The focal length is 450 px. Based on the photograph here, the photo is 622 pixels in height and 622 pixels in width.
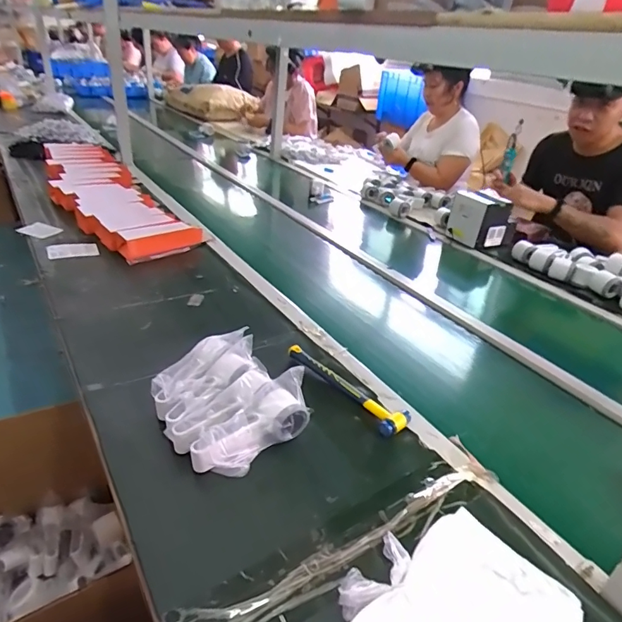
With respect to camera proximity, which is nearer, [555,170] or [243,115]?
[555,170]

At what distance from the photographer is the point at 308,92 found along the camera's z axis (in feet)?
8.148

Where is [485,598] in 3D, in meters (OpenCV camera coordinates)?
(0.164, 0.272, 0.425)

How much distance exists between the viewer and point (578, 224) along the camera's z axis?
1410 millimetres

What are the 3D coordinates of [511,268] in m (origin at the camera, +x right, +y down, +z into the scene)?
(0.585, -0.123, 1.314)

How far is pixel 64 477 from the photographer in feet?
2.835

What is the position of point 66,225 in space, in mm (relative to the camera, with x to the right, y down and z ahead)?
(-670, -234, 1232)

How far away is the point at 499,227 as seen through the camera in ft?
4.522

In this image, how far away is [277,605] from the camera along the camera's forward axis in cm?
45.5

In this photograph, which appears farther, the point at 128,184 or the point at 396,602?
the point at 128,184

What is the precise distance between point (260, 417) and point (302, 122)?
229.8 centimetres

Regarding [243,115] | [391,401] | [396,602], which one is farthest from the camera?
[243,115]

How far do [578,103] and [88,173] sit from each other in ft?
5.077

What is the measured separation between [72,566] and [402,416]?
0.702 metres

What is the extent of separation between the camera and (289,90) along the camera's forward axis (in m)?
2.463

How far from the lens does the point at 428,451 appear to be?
0.657m

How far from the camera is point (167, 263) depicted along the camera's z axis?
3.748ft

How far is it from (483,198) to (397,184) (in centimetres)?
54.0

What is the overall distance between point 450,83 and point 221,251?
122.3 centimetres

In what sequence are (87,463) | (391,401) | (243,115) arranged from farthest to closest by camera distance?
1. (243,115)
2. (87,463)
3. (391,401)

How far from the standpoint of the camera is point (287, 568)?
0.493 m

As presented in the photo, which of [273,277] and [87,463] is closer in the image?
[87,463]

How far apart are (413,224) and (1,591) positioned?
55.95 inches
